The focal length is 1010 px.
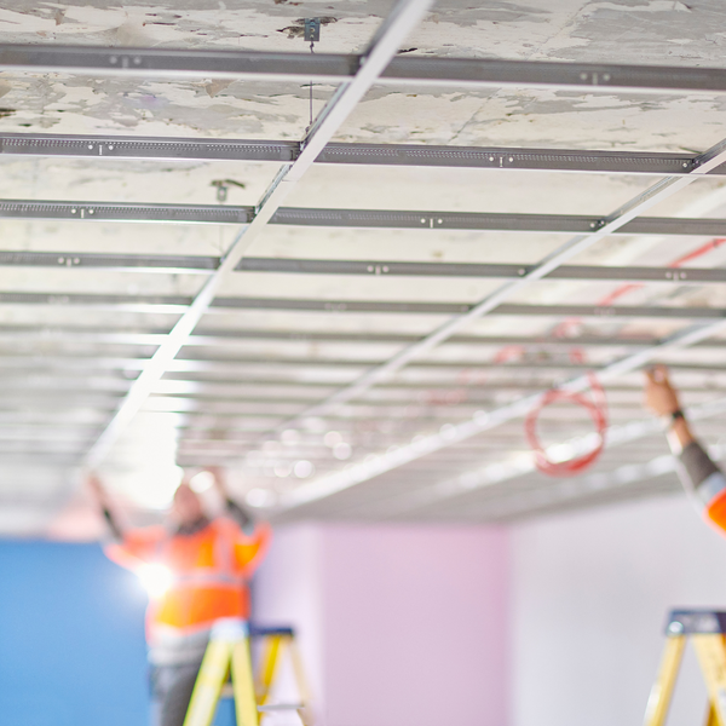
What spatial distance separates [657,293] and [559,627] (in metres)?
8.44

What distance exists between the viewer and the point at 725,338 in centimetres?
557

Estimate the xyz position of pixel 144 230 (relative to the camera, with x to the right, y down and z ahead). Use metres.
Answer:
(-0.92, -0.56, 4.25)

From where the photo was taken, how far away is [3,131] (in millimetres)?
3371

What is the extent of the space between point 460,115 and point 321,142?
501 mm

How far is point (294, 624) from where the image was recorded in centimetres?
1464

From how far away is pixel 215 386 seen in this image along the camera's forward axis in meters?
6.58

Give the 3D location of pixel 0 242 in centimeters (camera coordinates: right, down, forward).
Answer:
(-156, -52, 434)

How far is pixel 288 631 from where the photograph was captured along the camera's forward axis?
6.28 meters

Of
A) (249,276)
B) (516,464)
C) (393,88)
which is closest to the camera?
(393,88)

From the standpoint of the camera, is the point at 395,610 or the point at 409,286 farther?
the point at 395,610

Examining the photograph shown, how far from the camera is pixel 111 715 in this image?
15.5m

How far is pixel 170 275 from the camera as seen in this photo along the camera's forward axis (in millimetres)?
4781

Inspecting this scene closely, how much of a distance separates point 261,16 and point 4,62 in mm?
713

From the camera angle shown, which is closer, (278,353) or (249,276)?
(249,276)

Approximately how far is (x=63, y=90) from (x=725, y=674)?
11.3 feet

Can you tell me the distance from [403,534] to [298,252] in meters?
9.64

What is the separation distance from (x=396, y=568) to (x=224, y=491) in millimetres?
7411

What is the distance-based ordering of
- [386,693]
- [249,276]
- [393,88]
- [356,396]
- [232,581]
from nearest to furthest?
[393,88] < [249,276] < [232,581] < [356,396] < [386,693]

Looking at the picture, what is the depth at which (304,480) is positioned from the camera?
11.0 meters

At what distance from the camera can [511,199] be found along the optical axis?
396cm

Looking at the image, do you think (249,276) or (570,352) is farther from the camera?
(570,352)

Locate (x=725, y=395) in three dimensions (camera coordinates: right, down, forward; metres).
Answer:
(2.43, 0.21, 6.76)
